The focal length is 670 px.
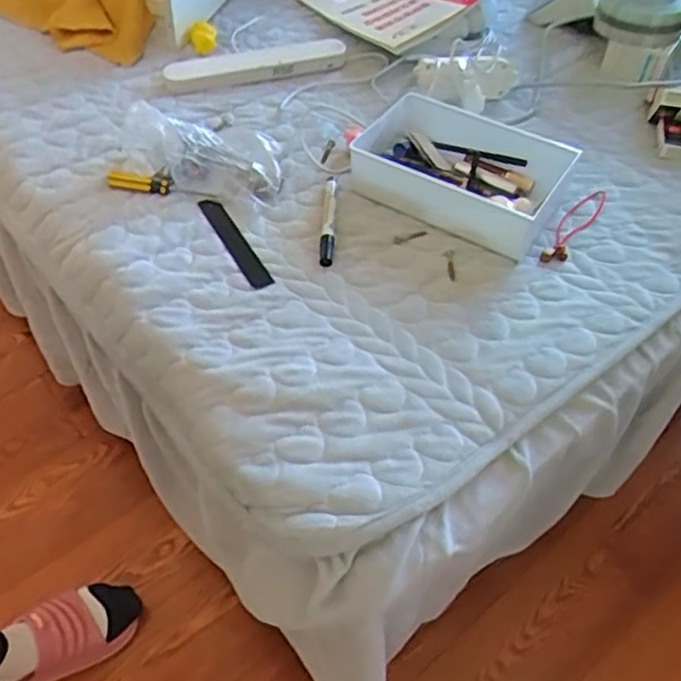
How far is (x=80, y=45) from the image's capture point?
0.915 m

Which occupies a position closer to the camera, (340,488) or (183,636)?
(340,488)

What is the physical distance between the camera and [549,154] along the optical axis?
759 millimetres

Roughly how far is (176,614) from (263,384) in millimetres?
478

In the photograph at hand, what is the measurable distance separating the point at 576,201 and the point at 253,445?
492mm

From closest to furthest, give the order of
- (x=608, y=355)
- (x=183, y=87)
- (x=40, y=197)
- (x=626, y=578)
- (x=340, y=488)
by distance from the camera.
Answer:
(x=340, y=488)
(x=608, y=355)
(x=40, y=197)
(x=183, y=87)
(x=626, y=578)

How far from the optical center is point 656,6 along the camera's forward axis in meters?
0.931

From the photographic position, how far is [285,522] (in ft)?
1.715

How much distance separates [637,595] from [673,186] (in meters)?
0.579

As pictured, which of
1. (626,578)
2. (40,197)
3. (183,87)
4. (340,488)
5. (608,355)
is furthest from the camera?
(626,578)

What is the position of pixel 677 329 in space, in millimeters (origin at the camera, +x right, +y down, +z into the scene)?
(337, -11, 667)

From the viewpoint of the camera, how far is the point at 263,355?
2.015 feet

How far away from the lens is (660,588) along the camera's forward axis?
38.28 inches

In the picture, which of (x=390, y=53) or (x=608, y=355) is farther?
(x=390, y=53)

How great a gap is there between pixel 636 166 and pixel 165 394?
0.643 metres

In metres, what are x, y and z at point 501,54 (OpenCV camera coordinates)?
(0.217, -0.385, 0.901)

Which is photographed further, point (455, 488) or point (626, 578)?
point (626, 578)

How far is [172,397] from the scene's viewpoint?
0.608 m

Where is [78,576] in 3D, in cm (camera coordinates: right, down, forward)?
(-36.6, 33.1, 93.6)

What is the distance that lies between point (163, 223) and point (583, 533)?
0.749 meters

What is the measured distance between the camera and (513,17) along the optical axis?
3.583 feet

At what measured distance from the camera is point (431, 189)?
713 millimetres

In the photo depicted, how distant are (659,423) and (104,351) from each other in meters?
0.648
